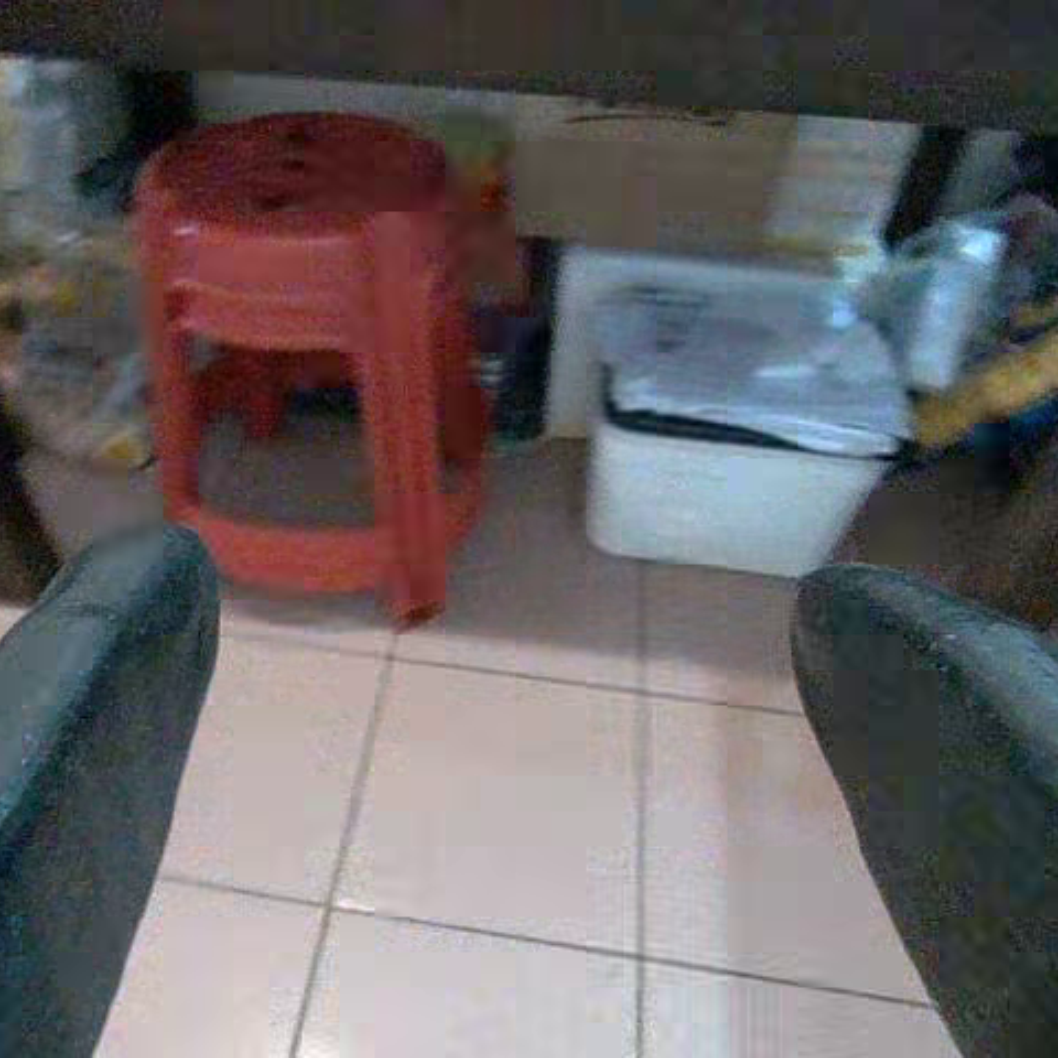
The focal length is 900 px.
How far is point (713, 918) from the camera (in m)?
0.823
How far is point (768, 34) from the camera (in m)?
0.504
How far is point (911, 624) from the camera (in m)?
0.081
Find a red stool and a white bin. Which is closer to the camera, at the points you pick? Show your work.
Red stool: at (316, 333), depth ≈ 80.2 cm
White bin: at (743, 452), depth ≈ 95.6 cm
Depths: 80.2 < 95.6
Closer to the camera: red stool
